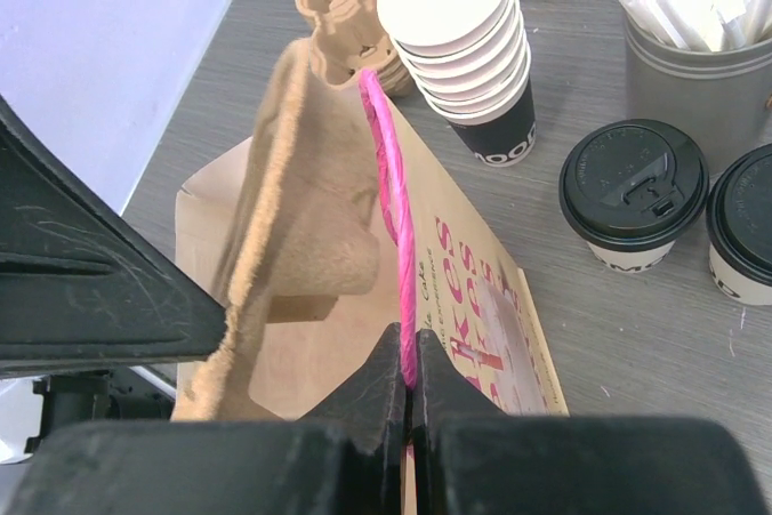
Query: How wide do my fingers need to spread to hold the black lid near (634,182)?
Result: approx. 8.6 cm
